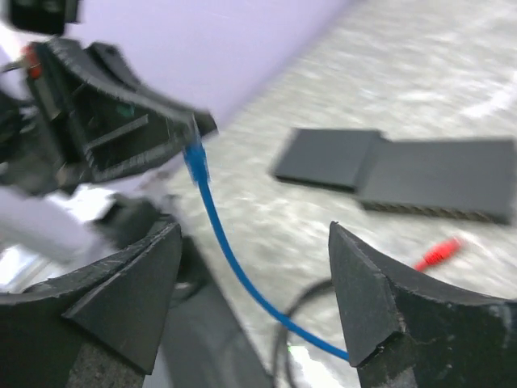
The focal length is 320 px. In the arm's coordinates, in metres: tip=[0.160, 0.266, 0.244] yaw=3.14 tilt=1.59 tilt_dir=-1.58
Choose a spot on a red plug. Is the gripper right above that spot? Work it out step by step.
Red plug: at (436, 255)
Where the gripper would land: (389, 352)
Gap right in the picture ≈ 0.070 m
Gap up in the picture ≈ 0.083 m
Picture right, in the arm's axes = (cos(yaw), sin(yaw)) = (cos(3.14), sin(3.14)) = (-1.000, 0.002)
Picture up, in the arm's axes = (-sin(yaw), cos(yaw)) = (-0.002, -1.000)
Move = gap right * picture right + gap up * picture up = 0.070 * (-1.000, 0.002) + 0.083 * (-0.002, -1.000) = (-0.070, -0.083) m
Goal = tip + move = (0.160, 0.266) + (-0.070, -0.083) = (0.090, 0.183) m
Distance to move = sqrt((-0.070)^2 + (-0.083)^2) = 0.109 m
Lined up (within 0.02 m)? 0.109 >= 0.02, so no
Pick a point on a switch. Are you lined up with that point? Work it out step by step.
Switch: at (404, 173)
Where the gripper would land: (389, 352)
Gap right in the picture ≈ 0.070 m
Gap up in the picture ≈ 0.184 m
Picture right, in the arm's axes = (cos(yaw), sin(yaw)) = (cos(3.14), sin(3.14)) = (-1.000, 0.002)
Picture up, in the arm's axes = (-sin(yaw), cos(yaw)) = (-0.002, -1.000)
Move = gap right * picture right + gap up * picture up = 0.070 * (-1.000, 0.002) + 0.184 * (-0.002, -1.000) = (-0.070, -0.184) m
Goal = tip + move = (0.160, 0.266) + (-0.070, -0.184) = (0.090, 0.082) m
Distance to move = sqrt((-0.070)^2 + (-0.184)^2) = 0.197 m
Lined up (within 0.02 m)? 0.197 >= 0.02, so no
